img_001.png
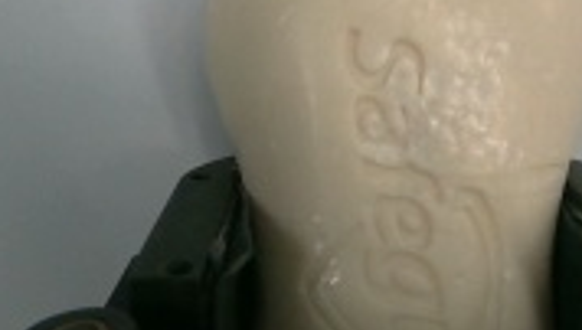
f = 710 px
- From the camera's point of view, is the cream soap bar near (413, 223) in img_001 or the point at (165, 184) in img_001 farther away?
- It's the point at (165, 184) in img_001.
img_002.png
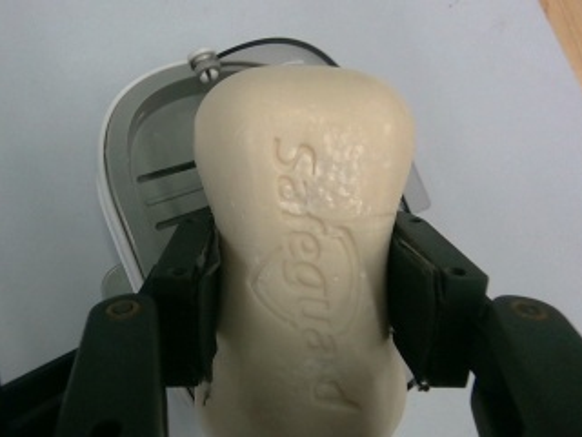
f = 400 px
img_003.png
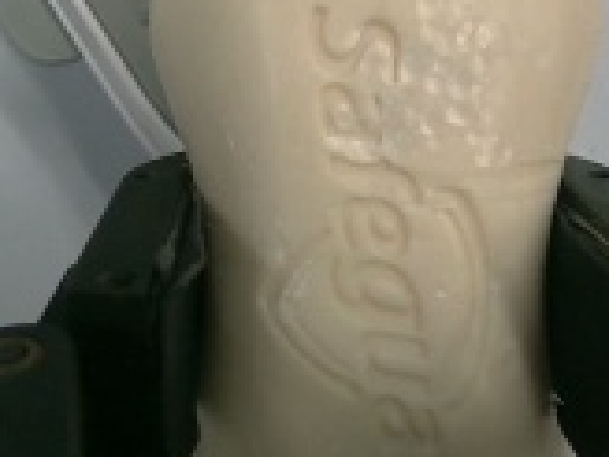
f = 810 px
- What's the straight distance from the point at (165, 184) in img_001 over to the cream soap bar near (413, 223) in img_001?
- Straight line: 5.5cm.
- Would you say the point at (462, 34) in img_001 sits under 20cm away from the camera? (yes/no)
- yes
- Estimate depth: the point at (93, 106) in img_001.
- 12.0cm from the camera.
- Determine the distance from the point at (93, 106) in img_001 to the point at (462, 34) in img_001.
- It's about 6.6cm.
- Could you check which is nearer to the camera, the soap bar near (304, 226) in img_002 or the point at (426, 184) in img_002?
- The soap bar near (304, 226) in img_002, it seems.
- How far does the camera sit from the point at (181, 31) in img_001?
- That's 11.9cm.
